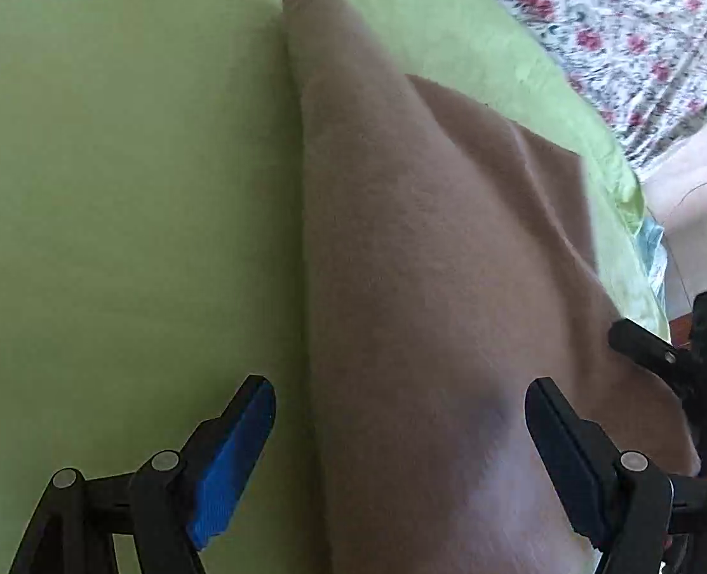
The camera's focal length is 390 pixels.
### Point to the green sheet.
column 89, row 167

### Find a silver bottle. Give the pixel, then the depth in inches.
This photo doesn't show any silver bottle.

### What distance separates the spot at pixel column 257, row 172 from the camera?
6.1 in

